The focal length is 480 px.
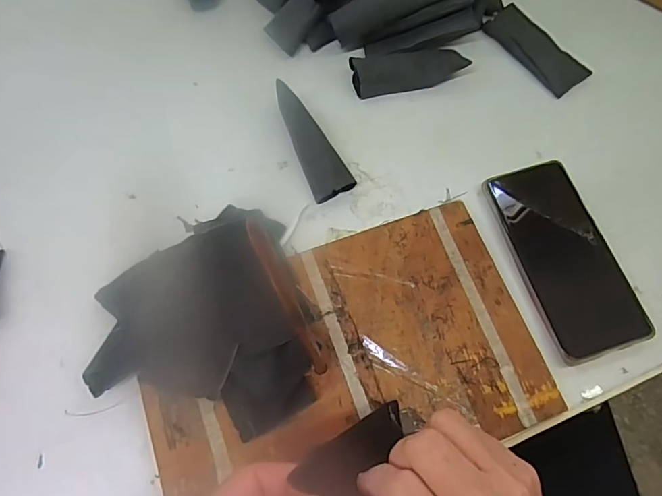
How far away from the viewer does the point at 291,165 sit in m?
0.417

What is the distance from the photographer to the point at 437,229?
1.240ft

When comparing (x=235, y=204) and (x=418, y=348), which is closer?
(x=418, y=348)

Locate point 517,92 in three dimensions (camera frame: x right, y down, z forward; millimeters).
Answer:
(177, -147, 437)

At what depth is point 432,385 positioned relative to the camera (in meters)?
0.332

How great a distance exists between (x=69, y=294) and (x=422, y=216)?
0.278 meters

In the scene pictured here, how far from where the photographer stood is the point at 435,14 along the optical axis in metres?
0.432

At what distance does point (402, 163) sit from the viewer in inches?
16.42

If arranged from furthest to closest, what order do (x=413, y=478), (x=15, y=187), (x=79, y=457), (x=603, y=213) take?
(x=15, y=187) → (x=603, y=213) → (x=79, y=457) → (x=413, y=478)

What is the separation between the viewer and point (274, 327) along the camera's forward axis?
1.104 ft

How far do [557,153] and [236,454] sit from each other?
1.174ft

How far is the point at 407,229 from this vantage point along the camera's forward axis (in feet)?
1.240

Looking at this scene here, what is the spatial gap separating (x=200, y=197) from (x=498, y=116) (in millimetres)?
276

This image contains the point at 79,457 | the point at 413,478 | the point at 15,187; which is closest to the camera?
the point at 413,478

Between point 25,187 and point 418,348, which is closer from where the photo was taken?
point 418,348

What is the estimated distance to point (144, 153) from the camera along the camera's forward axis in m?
0.432

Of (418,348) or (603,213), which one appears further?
(603,213)

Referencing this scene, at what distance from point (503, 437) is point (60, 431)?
11.96 inches

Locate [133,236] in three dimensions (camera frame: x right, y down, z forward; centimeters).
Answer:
(-15.7, -0.9, 39.4)

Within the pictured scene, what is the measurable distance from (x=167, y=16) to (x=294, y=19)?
14.2cm

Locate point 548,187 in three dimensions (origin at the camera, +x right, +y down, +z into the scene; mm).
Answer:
(189, -53, 400)

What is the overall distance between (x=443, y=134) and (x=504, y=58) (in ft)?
0.338

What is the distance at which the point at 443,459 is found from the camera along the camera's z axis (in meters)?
0.193
